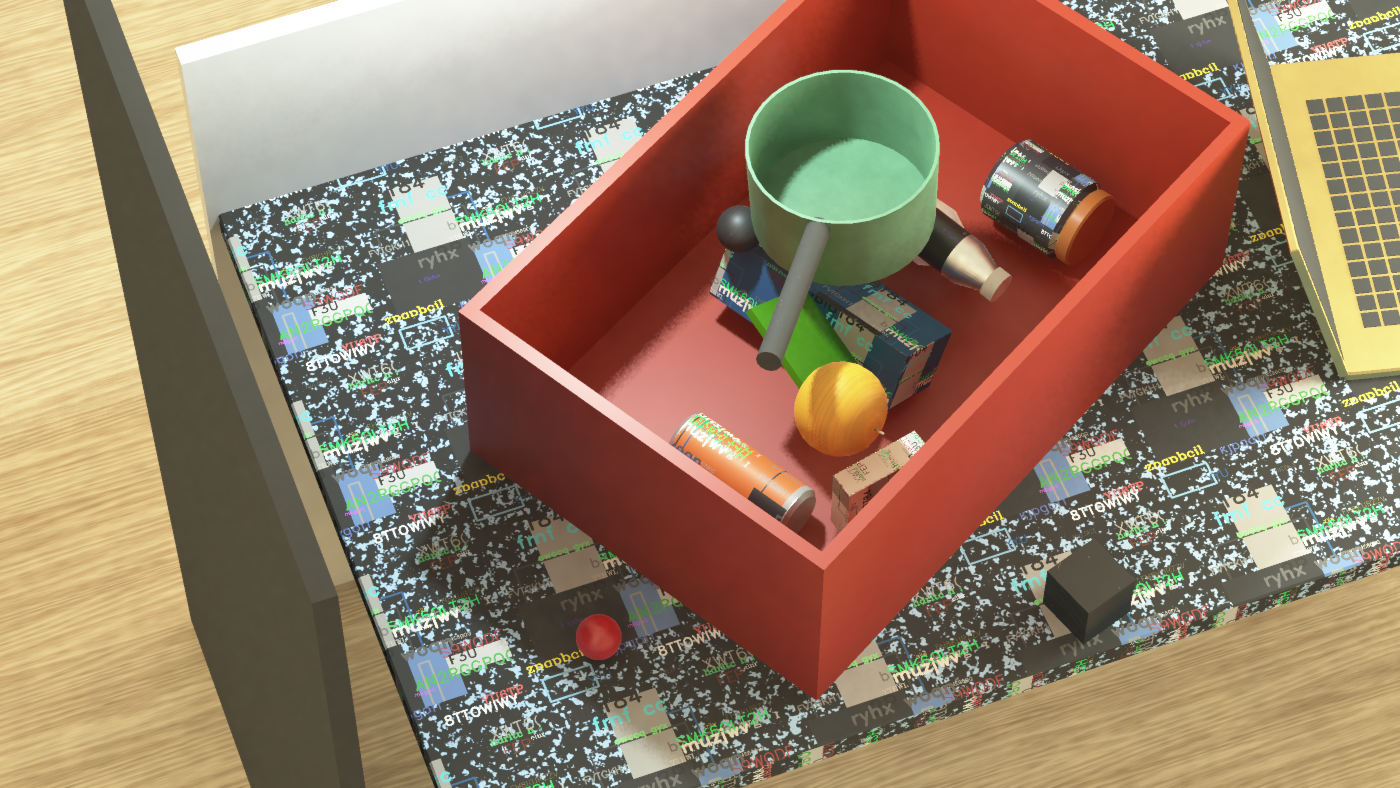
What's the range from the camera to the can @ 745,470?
The depth of the can @ 745,470 is 11.5 ft.
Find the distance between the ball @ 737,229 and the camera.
Relative to the camera, the ball @ 737,229 sits at a depth of 11.6 ft.
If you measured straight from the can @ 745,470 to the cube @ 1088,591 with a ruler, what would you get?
The Euclidean distance from the can @ 745,470 to the cube @ 1088,591 measures 1.0 ft.
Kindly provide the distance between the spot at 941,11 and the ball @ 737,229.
The distance from the spot at 941,11 to the ball @ 737,229 is 1.0 ft.
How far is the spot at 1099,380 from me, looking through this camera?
Looking through the camera, the spot at 1099,380 is about 11.7 ft away.
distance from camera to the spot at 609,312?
The distance from the camera to the spot at 609,312 is 11.9 ft.
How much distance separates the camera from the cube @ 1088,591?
The cube @ 1088,591 is at a depth of 11.3 ft.
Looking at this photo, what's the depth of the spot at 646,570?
As far as I can tell, the spot at 646,570 is 11.5 ft from the camera.
